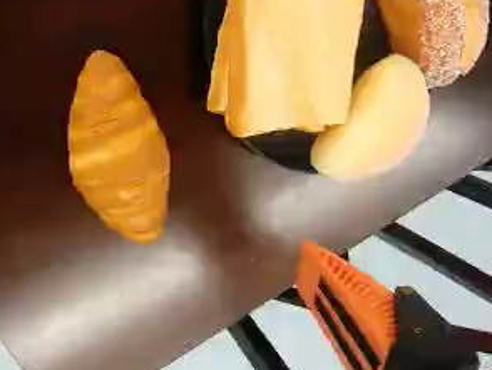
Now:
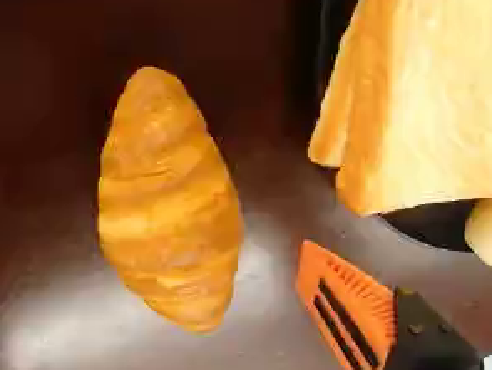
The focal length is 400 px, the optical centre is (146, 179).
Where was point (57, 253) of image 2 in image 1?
[37, 195]
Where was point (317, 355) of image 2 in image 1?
[229, 264]
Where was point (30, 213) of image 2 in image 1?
[16, 164]
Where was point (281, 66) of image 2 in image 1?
[184, 51]
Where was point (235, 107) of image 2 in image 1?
[156, 80]
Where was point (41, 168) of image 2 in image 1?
[23, 128]
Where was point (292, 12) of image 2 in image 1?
[187, 16]
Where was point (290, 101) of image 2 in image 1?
[191, 75]
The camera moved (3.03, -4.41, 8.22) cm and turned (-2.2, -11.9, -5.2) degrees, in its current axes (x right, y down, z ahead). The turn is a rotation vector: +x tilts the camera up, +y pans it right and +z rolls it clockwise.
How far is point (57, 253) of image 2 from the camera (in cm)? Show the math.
Match in image 1: (37, 195)
Lens distortion: small
Corrected for the turn = (37, 195) rotated by (2.2, 11.9, 5.2) degrees = (122, 173)
Parallax in y = 173 − 253 = -80 px
Pixels from centre = 173 − 179 = -6 px
Depth = (focal length × move down − pixels from centre × move ahead) / parallax = (400 × (-4.41) − (-6) × 8.22) / (-80) = (-1764 − (-49.32)) / (-80) = -1714.68 / (-80) = 21.4 cm
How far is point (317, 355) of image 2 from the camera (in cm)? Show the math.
Match in image 1: (229, 264)
Lens distortion: small
Corrected for the turn = (229, 264) rotated by (2.2, 11.9, 5.2) degrees = (312, 265)
Parallax in y = 265 − 355 = -90 px
Pixels from centre = 265 − 179 = 86 px
Depth = (focal length × move down − pixels from centre × move ahead) / parallax = (400 × (-4.41) − 86 × 8.22) / (-90) = (-1764 − 706.92) / (-90) = -2470.92 / (-90) = 27.5 cm
